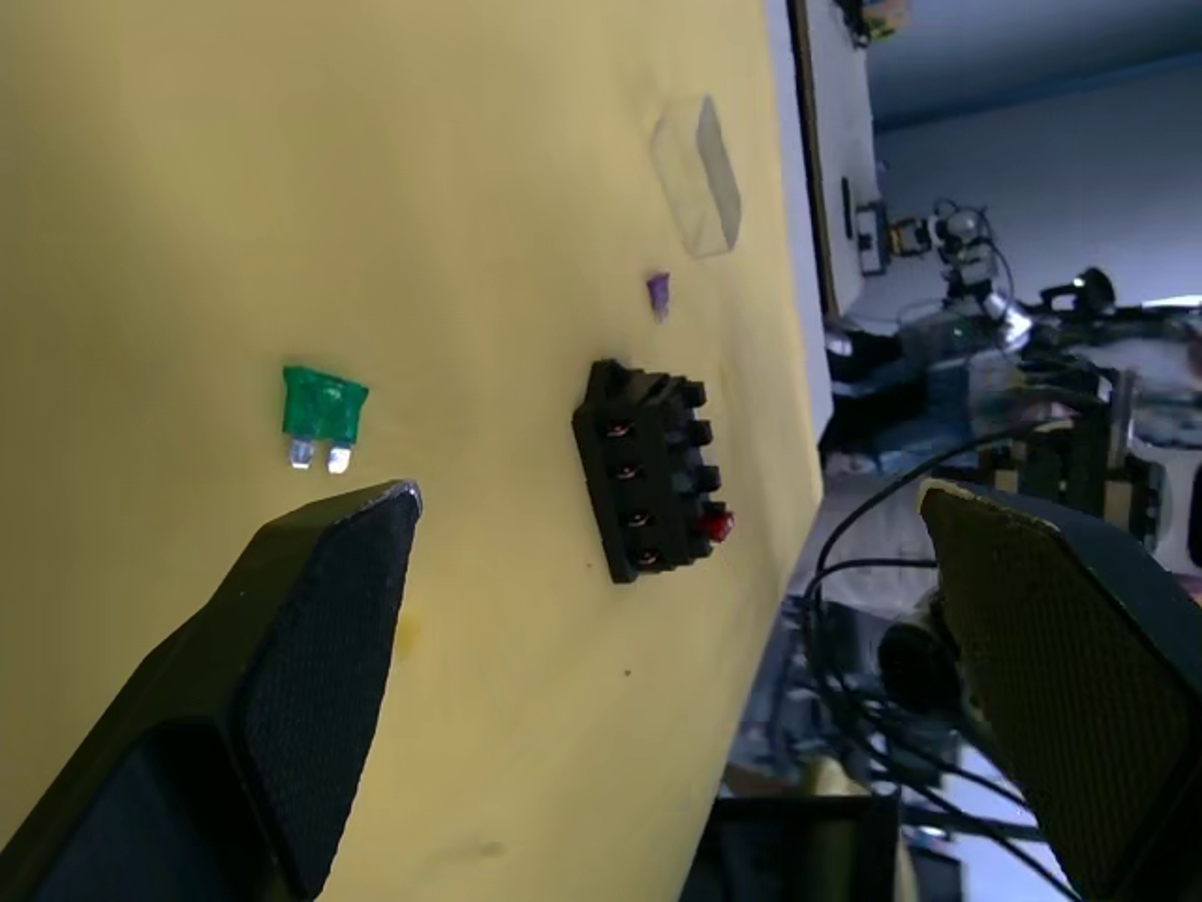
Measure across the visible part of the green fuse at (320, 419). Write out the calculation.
True size: about 1.5 cm
Opposite edges: (284, 415), (359, 424)
Size in pixels = sqrt((359 - 284)^2 + (424 - 415)^2) = 76 px
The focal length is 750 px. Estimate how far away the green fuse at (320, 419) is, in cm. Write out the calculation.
Depth = focal length * true size / size in pixels = 750 * 1.5 / 76 = 14.8 cm
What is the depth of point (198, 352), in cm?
12.7
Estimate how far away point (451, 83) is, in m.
0.200
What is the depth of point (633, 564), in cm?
25.7
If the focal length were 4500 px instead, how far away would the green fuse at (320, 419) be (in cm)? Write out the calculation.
Depth = focal length * true size / size in pixels = 4500 * 1.5 / 76 = 88.8 cm
